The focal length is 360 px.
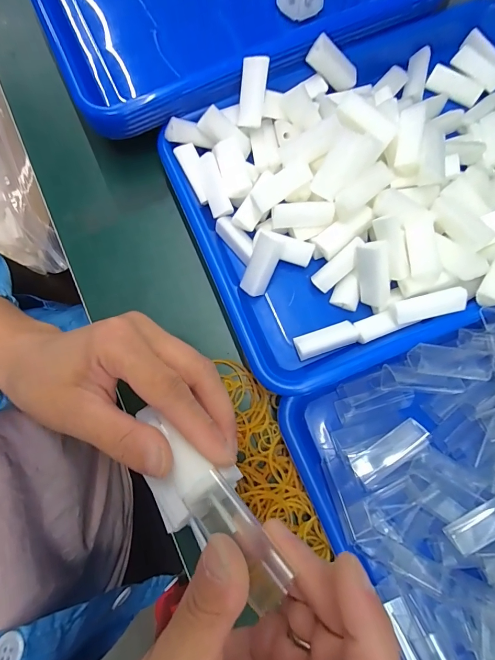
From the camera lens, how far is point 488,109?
0.31 metres

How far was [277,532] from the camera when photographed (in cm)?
14.5

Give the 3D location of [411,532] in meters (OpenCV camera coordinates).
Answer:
(0.110, 0.137, 0.247)

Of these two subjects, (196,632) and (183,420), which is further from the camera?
(183,420)

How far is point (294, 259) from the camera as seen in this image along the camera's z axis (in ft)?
0.93

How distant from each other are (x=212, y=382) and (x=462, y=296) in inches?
7.13

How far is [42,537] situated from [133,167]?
1.014 feet

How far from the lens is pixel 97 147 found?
1.016ft

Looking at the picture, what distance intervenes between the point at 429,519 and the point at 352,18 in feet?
1.24

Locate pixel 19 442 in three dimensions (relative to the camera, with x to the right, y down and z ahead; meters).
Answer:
(-0.165, 0.082, 0.253)

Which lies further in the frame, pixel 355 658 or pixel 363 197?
pixel 363 197

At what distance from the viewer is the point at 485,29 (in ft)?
1.07

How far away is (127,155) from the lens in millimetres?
315

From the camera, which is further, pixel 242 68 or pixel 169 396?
pixel 242 68

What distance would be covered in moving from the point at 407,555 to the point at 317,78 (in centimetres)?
36.8

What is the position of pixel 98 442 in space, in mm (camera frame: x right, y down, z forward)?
(-71, 53, 167)

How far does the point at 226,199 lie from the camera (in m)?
0.28

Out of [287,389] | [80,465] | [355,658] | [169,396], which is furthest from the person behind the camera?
[80,465]

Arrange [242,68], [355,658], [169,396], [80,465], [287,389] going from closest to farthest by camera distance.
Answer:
[355,658] < [169,396] < [287,389] < [242,68] < [80,465]

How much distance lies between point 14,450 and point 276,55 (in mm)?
356

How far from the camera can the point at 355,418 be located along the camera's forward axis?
0.27m

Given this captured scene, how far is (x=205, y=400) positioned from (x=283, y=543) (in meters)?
0.07

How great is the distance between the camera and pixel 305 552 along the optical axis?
0.14 meters
